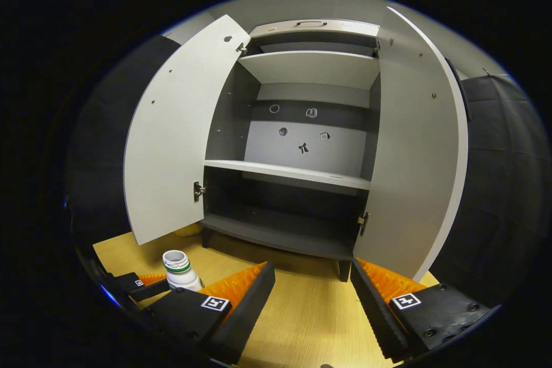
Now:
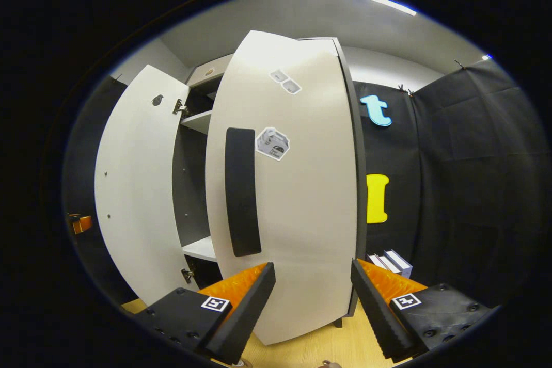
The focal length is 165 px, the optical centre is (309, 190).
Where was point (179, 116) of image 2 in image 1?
[239, 54]
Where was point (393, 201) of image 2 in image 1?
hidden
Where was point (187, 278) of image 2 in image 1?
[196, 196]
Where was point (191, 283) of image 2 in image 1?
[198, 200]
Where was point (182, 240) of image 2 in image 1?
[207, 151]
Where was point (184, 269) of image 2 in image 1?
[197, 183]
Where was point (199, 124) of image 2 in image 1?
[253, 62]
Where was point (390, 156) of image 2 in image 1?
hidden
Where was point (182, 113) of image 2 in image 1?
[241, 52]
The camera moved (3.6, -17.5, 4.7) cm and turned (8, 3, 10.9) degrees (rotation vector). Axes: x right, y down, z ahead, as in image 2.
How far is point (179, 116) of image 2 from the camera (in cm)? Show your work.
Same point in image 1: (239, 54)
Lens distortion: too large to triangulate
Depth by eye ≈ 33.4 cm
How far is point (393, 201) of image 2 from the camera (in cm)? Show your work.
Same point in image 1: hidden, so can't triangulate
Depth by eye ≈ 97.7 cm
